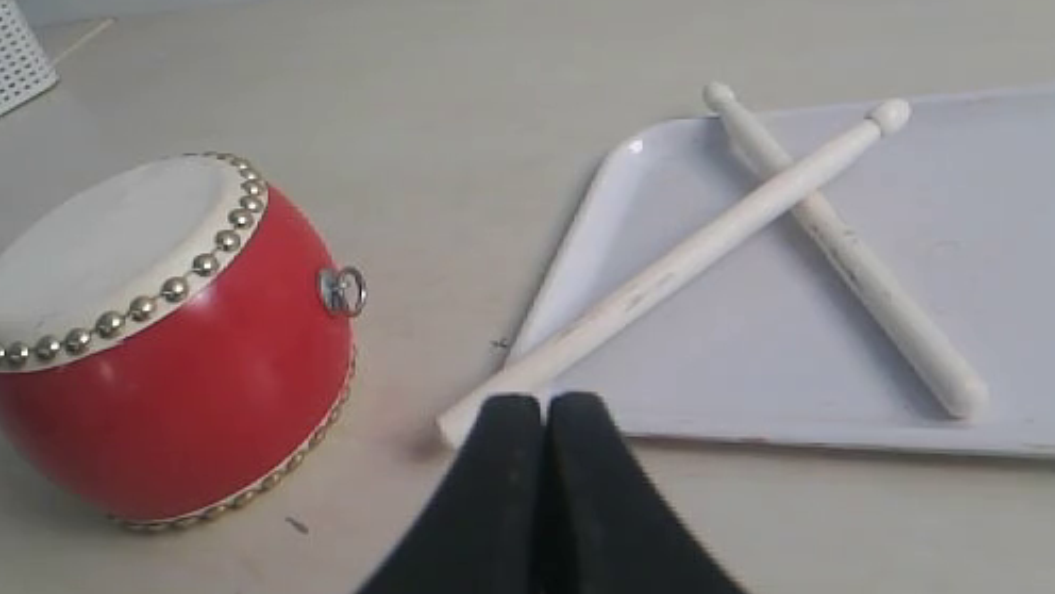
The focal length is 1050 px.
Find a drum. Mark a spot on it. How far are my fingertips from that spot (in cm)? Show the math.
Where the fingertips would meet: pixel (549, 474), depth ≈ 12.0 cm
Drum: pixel (154, 339), depth ≈ 36.6 cm
Ahead = object depth - fingertip depth = 36.6 - 12.0 = 24.6 cm
Right of the fingertips ≈ -13.4 cm
Down from the fingertips ≈ 2.2 cm
Total distance = sqrt(ahead^2 + right^2 + down^2) = sqrt(24.6^2 + (-13.4)^2 + 2.2^2) = 28.1 cm
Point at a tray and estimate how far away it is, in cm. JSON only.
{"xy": [1047, 216], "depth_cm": 39.2}
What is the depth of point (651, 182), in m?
0.497
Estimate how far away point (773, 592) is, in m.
0.310
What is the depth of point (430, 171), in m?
0.586
